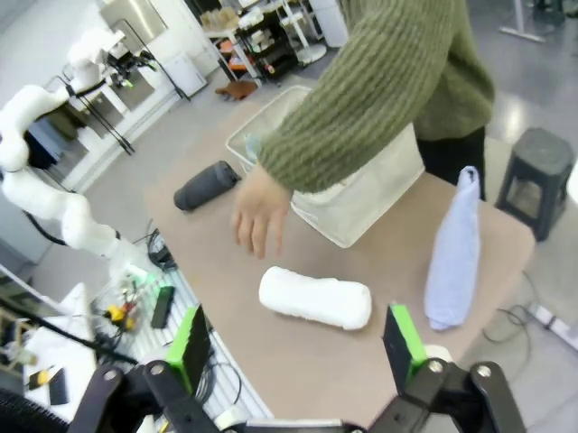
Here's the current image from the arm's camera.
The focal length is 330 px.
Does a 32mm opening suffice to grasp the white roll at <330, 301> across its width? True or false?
False
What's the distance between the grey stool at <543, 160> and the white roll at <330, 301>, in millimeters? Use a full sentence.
The 3D distance between the grey stool at <543, 160> and the white roll at <330, 301> comes to 1180mm.
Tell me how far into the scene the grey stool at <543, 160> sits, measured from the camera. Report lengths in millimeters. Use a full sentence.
The camera sees the grey stool at <543, 160> at a depth of 1061mm.
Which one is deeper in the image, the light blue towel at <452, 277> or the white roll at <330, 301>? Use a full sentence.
Of the white roll at <330, 301> and the light blue towel at <452, 277>, the one sitting further away is the white roll.
